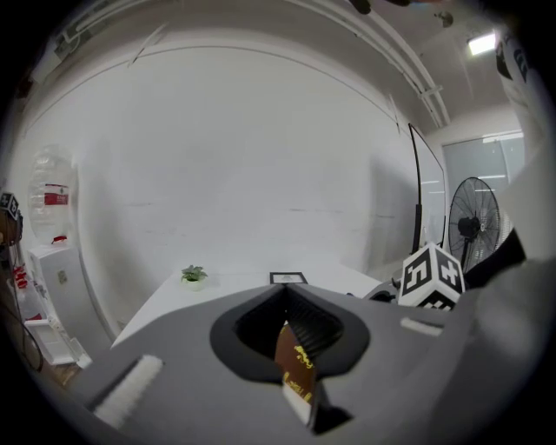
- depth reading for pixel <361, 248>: 80 cm
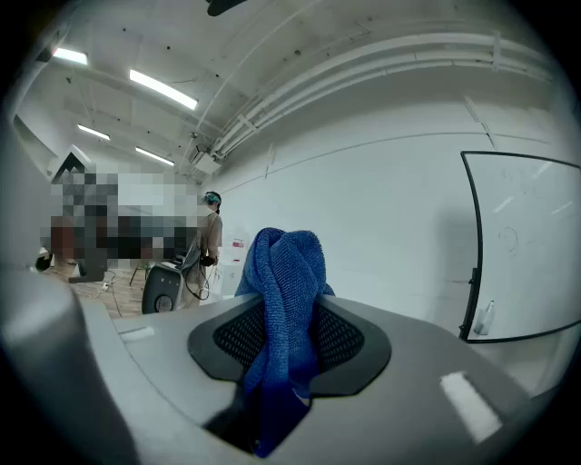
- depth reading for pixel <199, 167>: 330 cm
